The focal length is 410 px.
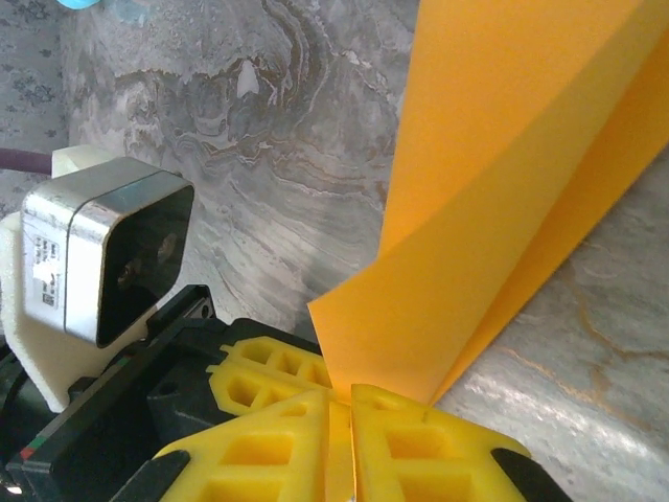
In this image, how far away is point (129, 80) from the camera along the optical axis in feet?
1.150

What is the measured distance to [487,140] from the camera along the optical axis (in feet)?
0.345

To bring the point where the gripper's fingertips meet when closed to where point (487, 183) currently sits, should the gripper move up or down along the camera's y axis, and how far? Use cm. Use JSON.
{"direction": "up", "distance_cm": 5.3}

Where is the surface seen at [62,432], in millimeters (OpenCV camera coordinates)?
(-73, 48, 108)

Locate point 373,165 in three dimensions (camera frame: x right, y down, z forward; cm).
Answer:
(1.3, -3.1, 14.6)

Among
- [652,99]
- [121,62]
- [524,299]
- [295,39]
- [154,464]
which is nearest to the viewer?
[154,464]

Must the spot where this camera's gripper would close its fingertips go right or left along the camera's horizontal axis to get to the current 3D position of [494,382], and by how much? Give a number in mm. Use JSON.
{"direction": "right", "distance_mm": 45}

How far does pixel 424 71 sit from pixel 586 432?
10.5 cm

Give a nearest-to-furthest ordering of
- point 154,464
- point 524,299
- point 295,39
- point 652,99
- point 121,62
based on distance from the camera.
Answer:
point 154,464, point 652,99, point 524,299, point 295,39, point 121,62

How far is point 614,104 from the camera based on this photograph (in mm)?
86

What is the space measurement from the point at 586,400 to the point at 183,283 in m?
0.257

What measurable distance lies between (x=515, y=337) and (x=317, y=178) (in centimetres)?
9.8

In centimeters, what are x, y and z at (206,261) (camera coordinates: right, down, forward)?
(-8.2, 0.7, 25.9)

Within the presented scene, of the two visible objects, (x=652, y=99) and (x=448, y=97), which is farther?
(x=448, y=97)

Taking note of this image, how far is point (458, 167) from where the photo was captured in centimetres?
11.1

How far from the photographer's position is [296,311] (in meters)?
0.188

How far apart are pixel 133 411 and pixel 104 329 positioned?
34mm

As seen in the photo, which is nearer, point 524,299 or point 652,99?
point 652,99

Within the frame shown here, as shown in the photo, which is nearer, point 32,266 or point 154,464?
point 154,464

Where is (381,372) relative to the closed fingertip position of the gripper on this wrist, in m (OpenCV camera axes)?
(0.013, 0.003, 0.037)

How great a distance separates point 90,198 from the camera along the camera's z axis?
0.096 meters

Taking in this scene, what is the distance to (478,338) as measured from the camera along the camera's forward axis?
11.6 centimetres

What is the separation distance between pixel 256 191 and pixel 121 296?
0.107m

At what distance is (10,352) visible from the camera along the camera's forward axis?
0.163m

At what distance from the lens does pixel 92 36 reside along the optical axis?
434 mm

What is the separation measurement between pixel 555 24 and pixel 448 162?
0.129ft

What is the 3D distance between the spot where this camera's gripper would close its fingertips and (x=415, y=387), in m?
0.044
